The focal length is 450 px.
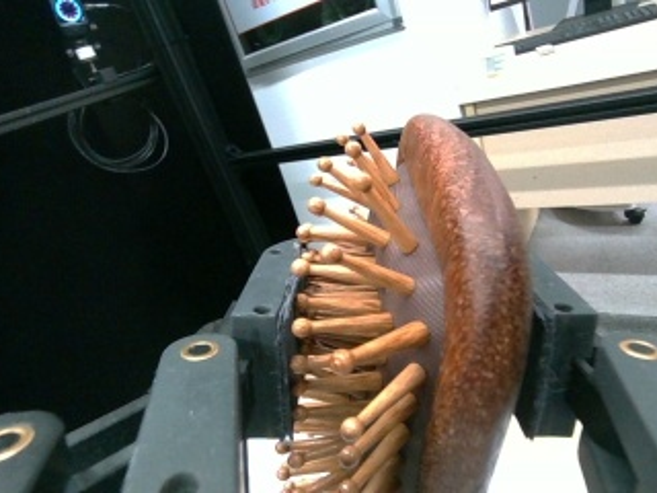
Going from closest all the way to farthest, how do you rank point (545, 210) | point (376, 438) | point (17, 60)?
point (376, 438) → point (17, 60) → point (545, 210)

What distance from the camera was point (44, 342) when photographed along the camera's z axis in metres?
1.218

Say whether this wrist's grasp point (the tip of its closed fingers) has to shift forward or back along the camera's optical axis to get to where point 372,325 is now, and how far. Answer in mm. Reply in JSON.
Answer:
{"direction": "back", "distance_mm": 22}

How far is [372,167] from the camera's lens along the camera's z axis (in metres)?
0.104

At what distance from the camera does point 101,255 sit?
1.326 metres

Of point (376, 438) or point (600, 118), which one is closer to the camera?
point (376, 438)

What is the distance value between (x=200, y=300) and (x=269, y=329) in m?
1.570

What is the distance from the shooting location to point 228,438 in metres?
0.057

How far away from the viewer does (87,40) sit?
1.204 m

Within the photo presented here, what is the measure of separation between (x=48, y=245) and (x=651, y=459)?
1.404 meters

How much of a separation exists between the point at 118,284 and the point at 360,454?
1437mm

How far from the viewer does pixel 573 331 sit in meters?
0.076

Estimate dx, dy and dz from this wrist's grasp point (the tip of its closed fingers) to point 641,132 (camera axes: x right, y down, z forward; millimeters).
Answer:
(764, -290, 947)

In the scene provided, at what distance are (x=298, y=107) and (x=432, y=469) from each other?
153.4 centimetres

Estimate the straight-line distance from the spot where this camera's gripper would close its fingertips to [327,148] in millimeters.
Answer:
1107

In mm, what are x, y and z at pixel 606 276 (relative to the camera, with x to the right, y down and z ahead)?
(914, 98, 1409)

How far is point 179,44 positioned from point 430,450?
144.0 cm

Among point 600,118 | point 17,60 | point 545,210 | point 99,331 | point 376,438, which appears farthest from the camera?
point 545,210

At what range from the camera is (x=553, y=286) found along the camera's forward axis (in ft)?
0.277

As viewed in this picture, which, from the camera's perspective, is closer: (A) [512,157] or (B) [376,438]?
(B) [376,438]

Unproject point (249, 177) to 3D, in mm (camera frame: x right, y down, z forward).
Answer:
(-253, -223, 1459)

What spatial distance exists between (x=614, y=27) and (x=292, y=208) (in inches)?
40.94

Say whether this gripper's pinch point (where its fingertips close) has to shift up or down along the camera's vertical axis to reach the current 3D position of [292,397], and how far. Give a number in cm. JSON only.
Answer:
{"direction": "down", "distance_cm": 2.3}

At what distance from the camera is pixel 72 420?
1285 mm

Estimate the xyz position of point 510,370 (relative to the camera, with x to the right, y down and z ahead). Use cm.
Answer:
(2.7, 1.9, 6.5)

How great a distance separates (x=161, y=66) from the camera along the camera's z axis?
4.324ft
